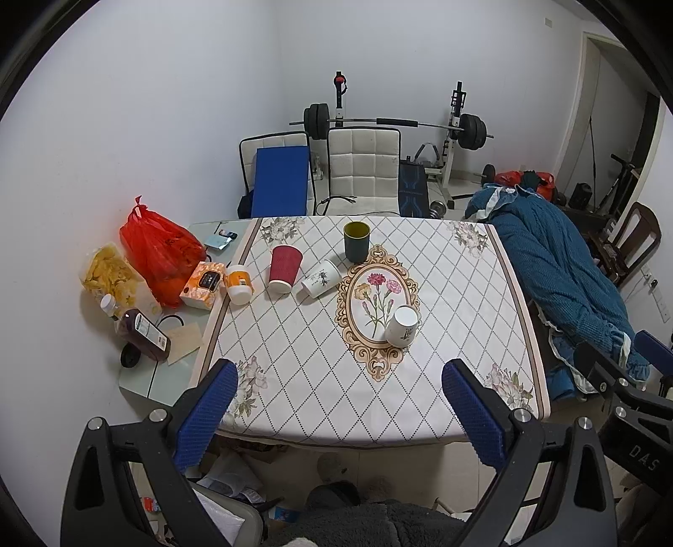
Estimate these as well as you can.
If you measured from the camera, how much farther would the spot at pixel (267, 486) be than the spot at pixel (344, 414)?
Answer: approximately 41.5 centimetres
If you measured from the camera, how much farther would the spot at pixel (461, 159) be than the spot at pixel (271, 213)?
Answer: approximately 94.6 centimetres
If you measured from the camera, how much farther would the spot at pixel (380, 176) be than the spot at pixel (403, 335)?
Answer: approximately 82.7 centimetres
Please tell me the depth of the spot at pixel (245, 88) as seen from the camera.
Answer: approximately 111.9 centimetres
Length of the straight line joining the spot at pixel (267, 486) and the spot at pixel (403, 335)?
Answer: approximately 101.6 centimetres
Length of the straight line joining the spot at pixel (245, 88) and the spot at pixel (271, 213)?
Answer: approximately 82.7 centimetres
